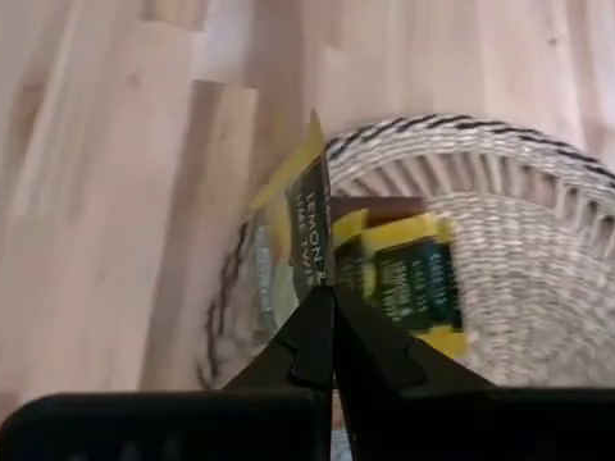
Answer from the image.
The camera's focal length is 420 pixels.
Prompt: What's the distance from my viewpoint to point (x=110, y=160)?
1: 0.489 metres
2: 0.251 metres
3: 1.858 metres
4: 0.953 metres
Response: 2

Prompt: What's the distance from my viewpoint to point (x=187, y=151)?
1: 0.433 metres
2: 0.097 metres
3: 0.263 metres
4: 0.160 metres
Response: 3

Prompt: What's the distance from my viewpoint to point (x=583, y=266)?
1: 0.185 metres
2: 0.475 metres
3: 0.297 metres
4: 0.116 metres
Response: 3

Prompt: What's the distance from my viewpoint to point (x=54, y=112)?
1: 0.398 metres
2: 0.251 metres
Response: 2

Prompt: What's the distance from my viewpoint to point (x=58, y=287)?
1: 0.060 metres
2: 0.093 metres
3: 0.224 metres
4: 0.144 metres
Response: 3

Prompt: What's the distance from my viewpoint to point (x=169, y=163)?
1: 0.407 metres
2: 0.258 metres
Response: 2

